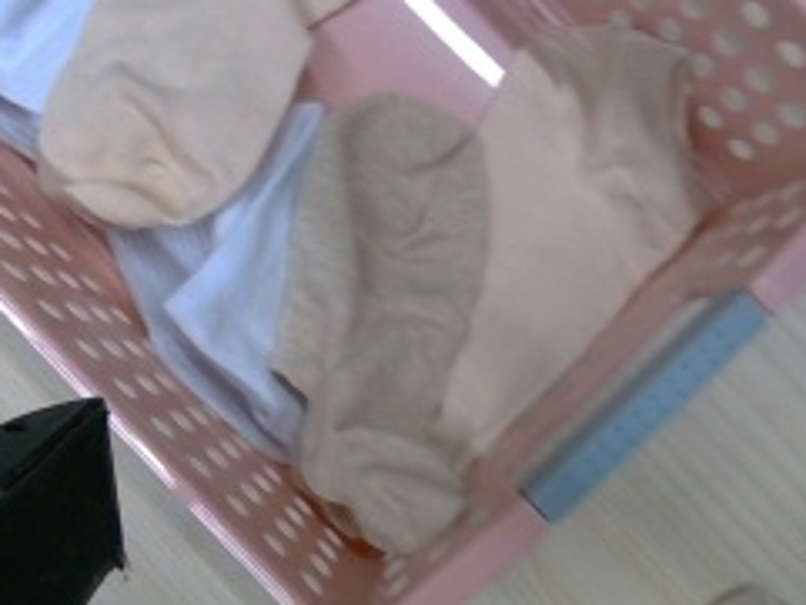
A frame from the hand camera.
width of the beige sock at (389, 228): 6.3 centimeters
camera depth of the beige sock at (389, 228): 25.7 centimeters
